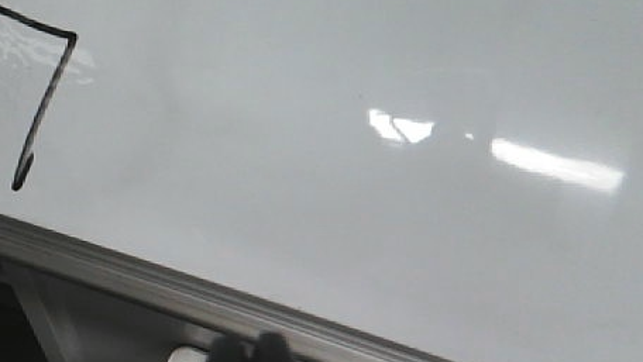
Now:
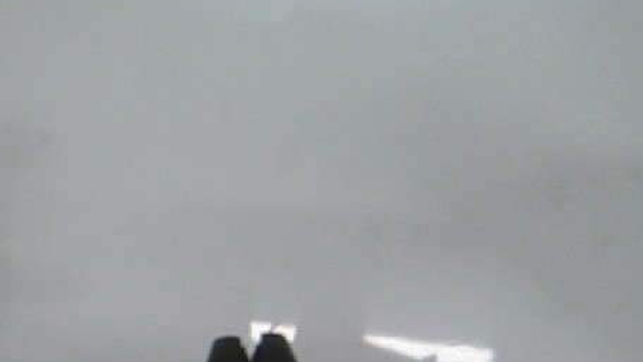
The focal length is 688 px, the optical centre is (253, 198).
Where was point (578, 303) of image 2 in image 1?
out of view
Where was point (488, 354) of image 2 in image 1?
out of view
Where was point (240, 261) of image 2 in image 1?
[435, 120]
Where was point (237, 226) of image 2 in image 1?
[438, 78]
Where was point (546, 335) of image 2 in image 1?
out of view
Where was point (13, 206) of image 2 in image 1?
[181, 25]
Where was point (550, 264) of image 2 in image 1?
out of view
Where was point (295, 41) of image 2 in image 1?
out of view
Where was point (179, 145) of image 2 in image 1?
out of view
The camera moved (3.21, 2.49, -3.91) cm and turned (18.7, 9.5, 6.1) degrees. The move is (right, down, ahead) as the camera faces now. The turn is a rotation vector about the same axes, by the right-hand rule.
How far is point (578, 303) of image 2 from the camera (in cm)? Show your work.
Match in image 1: out of view, so can't triangulate
Depth by eye ≈ 28.7 cm
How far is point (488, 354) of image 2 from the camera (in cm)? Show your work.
Match in image 1: out of view, so can't triangulate
Depth by eye ≈ 28.9 cm
